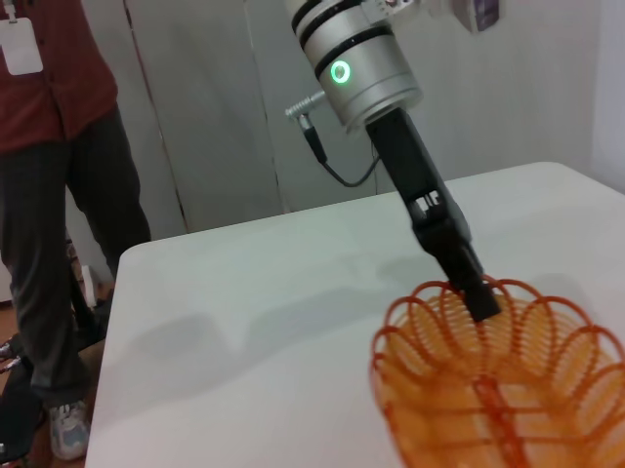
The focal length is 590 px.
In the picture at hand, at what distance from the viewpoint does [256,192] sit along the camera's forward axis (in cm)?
189.9

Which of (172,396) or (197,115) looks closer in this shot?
(172,396)

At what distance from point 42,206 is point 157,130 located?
0.66 m

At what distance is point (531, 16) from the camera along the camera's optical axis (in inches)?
34.20

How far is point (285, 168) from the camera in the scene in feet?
6.11

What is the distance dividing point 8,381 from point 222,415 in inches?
53.40

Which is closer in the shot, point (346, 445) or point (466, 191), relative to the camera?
point (346, 445)

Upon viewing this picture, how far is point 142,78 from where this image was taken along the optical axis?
1.70 m

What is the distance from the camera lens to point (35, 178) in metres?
1.14

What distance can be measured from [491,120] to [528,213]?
0.40m

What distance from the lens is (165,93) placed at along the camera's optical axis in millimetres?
1721

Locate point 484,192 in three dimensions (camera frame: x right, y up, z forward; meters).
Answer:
(0.213, 0.055, 0.761)

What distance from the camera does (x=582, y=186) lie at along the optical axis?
75.0cm

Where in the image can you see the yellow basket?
[509, 389]

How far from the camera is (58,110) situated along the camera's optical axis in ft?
3.69

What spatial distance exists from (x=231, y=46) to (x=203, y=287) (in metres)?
1.21

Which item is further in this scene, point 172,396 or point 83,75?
point 83,75

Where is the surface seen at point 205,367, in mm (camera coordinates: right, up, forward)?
(-95, -110, 497)
